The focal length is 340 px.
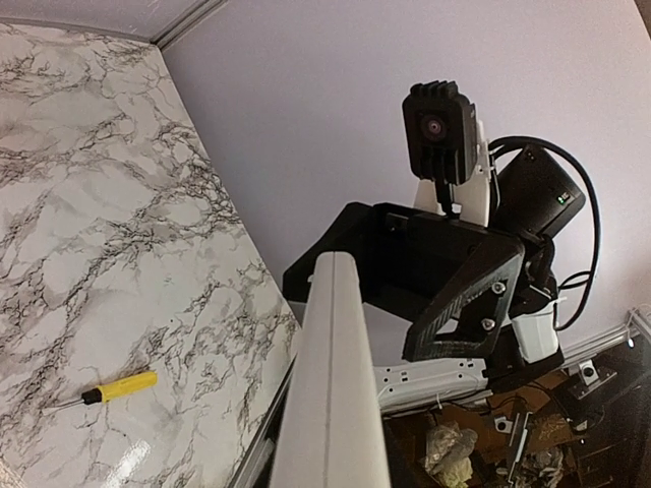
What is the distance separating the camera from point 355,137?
604 mm

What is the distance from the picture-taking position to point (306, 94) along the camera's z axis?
59.3 centimetres

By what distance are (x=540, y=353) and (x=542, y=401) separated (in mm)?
405

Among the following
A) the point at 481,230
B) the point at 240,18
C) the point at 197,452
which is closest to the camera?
the point at 481,230

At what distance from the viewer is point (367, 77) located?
1.843 ft

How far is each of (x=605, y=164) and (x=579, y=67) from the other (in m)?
0.192

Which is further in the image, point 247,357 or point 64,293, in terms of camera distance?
point 247,357

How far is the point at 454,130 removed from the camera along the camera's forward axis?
164 millimetres

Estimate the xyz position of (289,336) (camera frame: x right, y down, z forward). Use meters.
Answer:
(-0.085, 0.168, 0.667)

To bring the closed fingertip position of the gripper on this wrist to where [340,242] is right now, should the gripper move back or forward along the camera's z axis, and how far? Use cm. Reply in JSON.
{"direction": "forward", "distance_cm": 9.8}

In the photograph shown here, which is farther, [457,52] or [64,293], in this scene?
[457,52]

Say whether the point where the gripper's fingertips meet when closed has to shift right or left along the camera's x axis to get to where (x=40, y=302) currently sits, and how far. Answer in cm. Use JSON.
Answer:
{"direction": "left", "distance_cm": 29.2}

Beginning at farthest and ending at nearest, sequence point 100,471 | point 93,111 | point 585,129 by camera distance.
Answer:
point 585,129 > point 93,111 > point 100,471

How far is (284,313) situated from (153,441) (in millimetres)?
392

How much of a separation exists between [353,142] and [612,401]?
752 mm

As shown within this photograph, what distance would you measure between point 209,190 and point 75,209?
286mm

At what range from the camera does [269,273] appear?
26.98 inches

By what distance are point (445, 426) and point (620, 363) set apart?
1.477 meters

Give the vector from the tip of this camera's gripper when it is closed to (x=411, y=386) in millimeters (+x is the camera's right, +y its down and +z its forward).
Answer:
(121, 155, 398)

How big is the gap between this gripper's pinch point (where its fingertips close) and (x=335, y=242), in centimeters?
11.1

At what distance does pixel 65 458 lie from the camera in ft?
0.701

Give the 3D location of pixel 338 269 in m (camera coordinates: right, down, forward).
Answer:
(0.002, 0.006, 0.117)

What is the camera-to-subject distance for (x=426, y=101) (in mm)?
164

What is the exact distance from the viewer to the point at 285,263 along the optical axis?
71.7 centimetres

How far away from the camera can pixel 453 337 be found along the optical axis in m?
0.166

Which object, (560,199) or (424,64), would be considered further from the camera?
(424,64)

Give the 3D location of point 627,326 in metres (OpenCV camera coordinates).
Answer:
(0.695, 0.178, 0.590)
